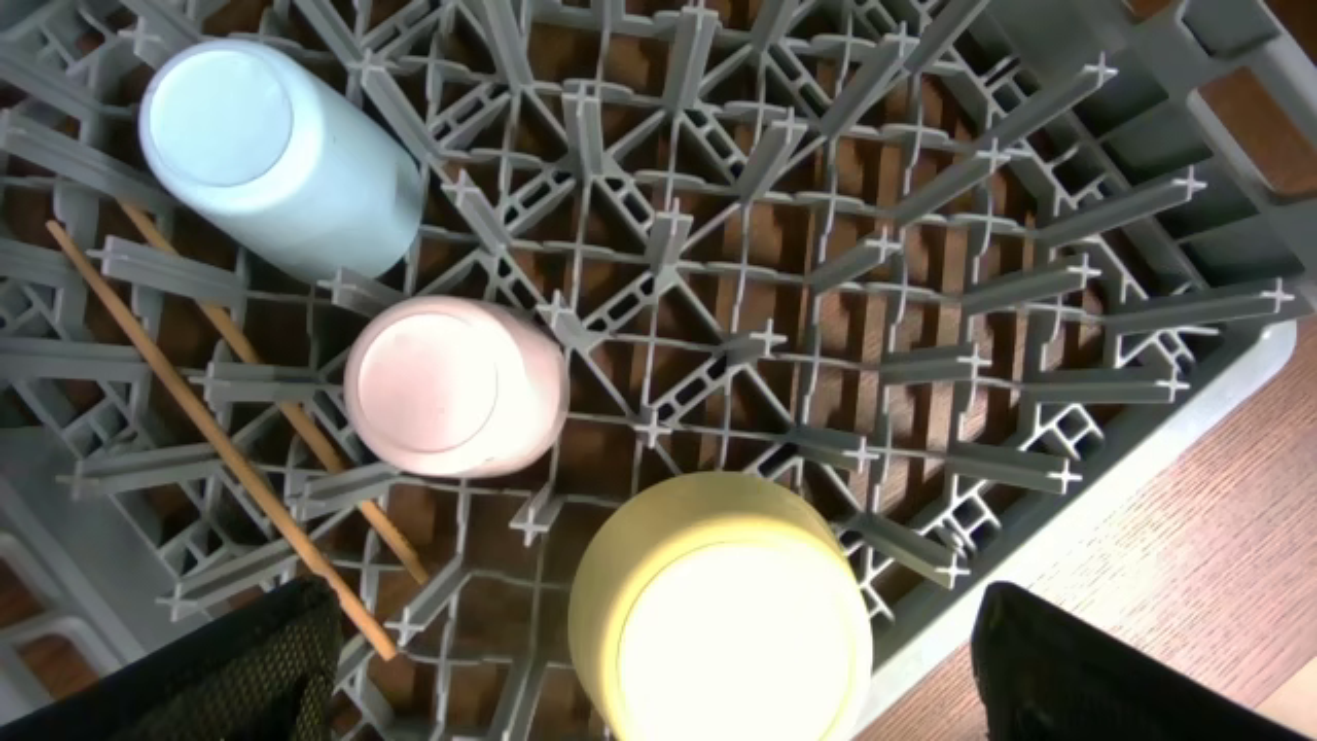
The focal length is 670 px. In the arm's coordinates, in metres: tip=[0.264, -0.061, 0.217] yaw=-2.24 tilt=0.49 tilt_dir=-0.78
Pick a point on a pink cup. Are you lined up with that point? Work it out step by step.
Pink cup: pixel (455, 379)
Going straight down, the gripper lands at: (627, 470)
Gap right in the picture: about -0.055 m
Gap up in the picture: about 0.038 m
Picture right, in the arm's axes = (cos(yaw), sin(yaw)) = (cos(-2.24), sin(-2.24)) = (-0.620, -0.784)
Picture up, in the arm's axes = (-sin(yaw), cos(yaw)) = (0.784, -0.620)
Move = gap right * picture right + gap up * picture up = -0.055 * (-0.620, -0.784) + 0.038 * (0.784, -0.620) = (0.064, 0.020) m
New position = tip + move = (0.264, -0.061) + (0.064, 0.020) = (0.328, -0.041) m
Distance to move = sqrt(0.064^2 + 0.020^2) = 0.067 m
Lined up (within 0.02 m)? 0.067 >= 0.02, so no
